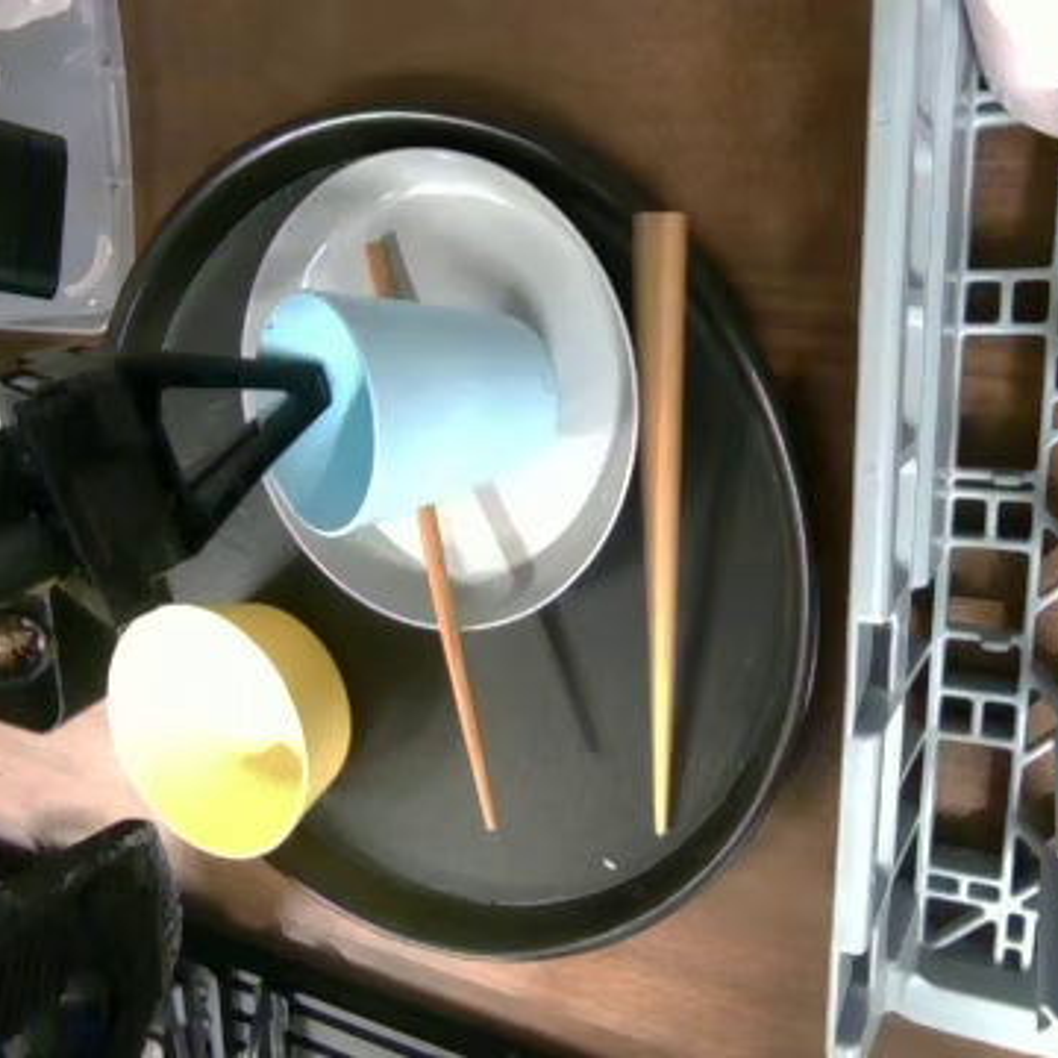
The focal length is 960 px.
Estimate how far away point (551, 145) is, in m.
0.33
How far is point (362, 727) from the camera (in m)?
0.45
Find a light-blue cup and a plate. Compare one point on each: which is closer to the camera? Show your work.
Light-blue cup: pixel (439, 421), depth: about 31.4 cm
Plate: pixel (498, 260), depth: about 36.9 cm
Comparison: 31.4 < 36.9
Answer: light-blue cup
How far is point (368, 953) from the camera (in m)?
0.48
